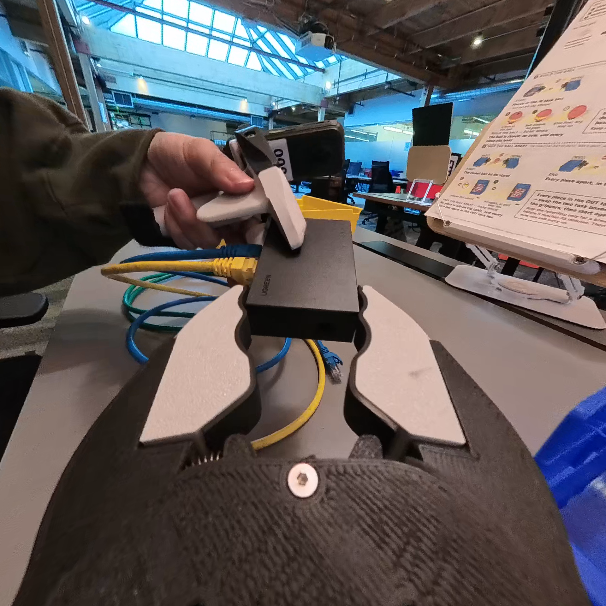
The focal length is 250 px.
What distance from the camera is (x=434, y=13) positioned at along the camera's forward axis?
440.4 centimetres

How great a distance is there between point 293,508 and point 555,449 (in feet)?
0.398

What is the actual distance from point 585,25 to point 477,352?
570 millimetres

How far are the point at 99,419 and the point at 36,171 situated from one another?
0.816 feet

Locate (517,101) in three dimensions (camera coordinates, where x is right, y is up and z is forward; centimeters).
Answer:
(37.2, 35.1, 44.2)

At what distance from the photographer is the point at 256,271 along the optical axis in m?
0.130

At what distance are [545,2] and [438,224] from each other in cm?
612.6

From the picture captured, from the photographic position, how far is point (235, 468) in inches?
2.04

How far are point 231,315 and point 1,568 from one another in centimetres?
16.1

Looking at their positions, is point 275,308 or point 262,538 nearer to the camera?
point 262,538

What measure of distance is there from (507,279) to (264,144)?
0.567 meters

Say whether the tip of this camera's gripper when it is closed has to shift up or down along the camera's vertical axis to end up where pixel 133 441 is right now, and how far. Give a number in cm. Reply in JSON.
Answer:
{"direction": "down", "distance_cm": 4.1}

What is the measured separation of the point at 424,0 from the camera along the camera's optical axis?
3876mm

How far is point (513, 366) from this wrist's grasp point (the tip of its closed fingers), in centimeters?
28.1

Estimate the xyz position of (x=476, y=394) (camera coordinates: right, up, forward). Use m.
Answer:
(0.049, -0.026, 0.072)

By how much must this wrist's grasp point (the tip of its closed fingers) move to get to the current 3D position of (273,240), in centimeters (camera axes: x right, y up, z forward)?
(-1.7, 2.9, 0.4)

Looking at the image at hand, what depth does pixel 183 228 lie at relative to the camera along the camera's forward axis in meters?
0.202

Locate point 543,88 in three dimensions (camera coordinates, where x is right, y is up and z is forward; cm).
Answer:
(39.5, 35.1, 41.6)

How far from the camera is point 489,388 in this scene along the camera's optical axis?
0.250 metres

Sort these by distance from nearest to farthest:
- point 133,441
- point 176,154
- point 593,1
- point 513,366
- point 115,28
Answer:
point 133,441
point 176,154
point 513,366
point 593,1
point 115,28

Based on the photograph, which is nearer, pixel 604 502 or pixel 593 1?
pixel 604 502

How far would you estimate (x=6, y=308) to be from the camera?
0.311m

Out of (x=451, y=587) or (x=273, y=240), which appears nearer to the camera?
(x=451, y=587)

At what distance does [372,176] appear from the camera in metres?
4.354

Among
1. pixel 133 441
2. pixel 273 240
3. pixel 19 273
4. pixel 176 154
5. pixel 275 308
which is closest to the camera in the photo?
pixel 133 441

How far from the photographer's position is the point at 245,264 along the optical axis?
5.78 inches

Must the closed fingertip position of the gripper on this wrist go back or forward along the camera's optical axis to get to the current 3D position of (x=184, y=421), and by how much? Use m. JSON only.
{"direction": "back", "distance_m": 0.080}
